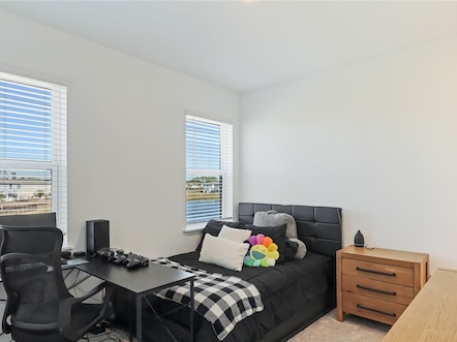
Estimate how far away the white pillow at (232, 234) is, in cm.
315.3
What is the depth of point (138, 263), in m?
2.340
